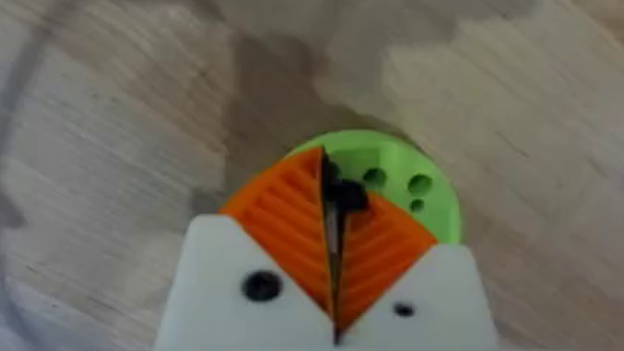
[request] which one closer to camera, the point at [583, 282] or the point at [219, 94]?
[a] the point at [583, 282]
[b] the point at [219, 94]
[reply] [b]
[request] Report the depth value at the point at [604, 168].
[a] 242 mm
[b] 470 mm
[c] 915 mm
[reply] [a]
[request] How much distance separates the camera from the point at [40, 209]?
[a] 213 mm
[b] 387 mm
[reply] [a]
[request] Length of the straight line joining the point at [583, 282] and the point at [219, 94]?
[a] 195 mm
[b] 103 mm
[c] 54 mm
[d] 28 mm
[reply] [a]
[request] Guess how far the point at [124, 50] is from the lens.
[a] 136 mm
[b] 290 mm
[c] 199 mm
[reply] [c]
